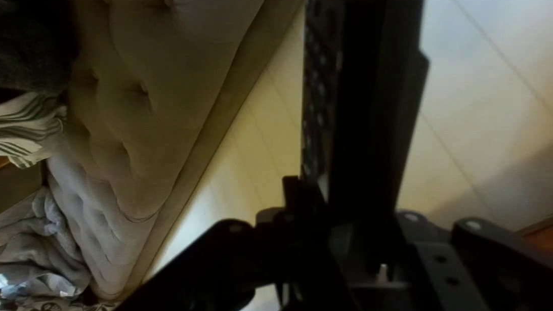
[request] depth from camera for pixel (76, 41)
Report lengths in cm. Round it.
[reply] 58 centimetres.
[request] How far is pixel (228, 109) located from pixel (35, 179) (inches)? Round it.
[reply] 29 inches.
